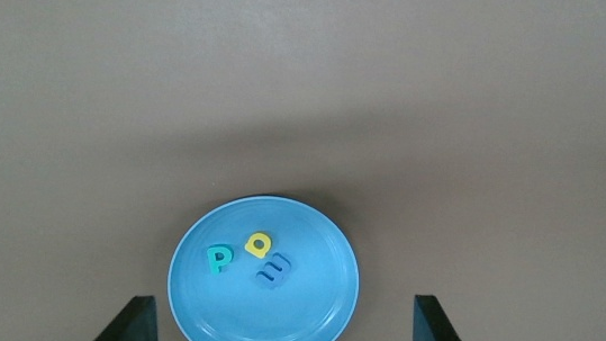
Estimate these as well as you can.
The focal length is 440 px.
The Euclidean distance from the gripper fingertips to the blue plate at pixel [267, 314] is 13 inches.
